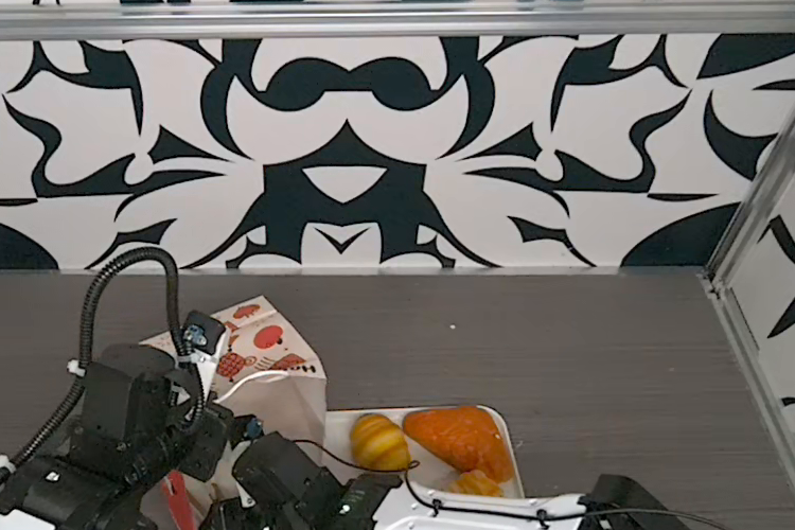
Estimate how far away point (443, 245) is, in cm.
124.9
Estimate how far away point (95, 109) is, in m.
1.065
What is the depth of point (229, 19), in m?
0.953
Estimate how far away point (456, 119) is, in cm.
108.3
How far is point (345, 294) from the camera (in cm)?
125.0
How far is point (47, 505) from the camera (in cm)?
56.1
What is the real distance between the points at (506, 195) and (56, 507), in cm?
84.9
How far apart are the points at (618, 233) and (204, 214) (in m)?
0.629
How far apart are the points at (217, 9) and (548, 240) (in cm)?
59.9
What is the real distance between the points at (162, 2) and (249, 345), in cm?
41.9
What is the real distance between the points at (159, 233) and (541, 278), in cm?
58.7
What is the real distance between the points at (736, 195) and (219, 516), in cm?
89.0
